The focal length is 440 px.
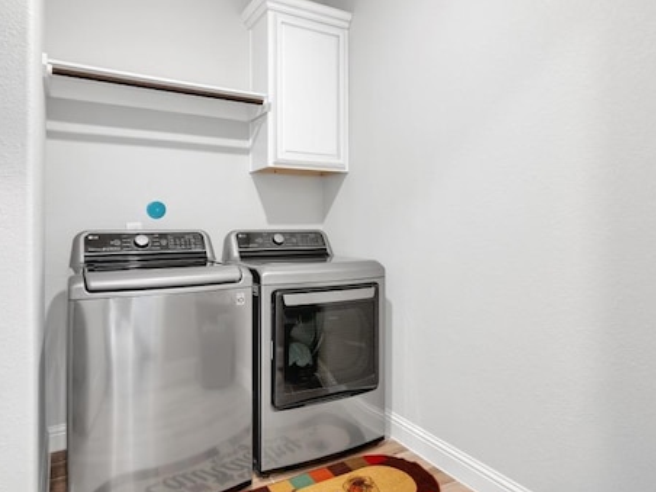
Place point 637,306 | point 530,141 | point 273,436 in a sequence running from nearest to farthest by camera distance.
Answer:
point 637,306, point 530,141, point 273,436

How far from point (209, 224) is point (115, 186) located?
0.52 metres

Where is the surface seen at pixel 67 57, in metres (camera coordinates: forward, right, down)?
(2.10, -1.27, -0.92)

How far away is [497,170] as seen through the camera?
1723 mm

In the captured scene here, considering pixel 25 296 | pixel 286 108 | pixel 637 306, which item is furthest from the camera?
pixel 286 108

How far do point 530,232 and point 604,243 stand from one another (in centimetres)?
26

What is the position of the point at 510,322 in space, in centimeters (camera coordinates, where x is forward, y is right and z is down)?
(169, 69, 29)

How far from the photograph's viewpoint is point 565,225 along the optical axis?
4.90 feet

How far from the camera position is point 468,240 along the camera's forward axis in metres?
1.86

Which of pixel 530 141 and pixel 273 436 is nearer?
pixel 530 141

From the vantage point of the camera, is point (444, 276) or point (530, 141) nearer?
point (530, 141)

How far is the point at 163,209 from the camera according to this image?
2313 millimetres

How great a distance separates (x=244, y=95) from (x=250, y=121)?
0.33 metres

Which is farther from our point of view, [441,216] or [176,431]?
[441,216]

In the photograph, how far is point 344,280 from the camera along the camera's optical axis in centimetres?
208

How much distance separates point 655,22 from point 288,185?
1899 mm

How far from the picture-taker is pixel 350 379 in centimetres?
212

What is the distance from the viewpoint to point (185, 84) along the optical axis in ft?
6.83

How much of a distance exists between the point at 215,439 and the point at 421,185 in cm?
142

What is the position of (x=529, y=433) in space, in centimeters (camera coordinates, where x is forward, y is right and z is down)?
(164, 73, 68)

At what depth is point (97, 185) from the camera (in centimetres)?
217

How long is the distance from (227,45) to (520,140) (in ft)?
5.66

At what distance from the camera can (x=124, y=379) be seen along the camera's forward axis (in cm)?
157
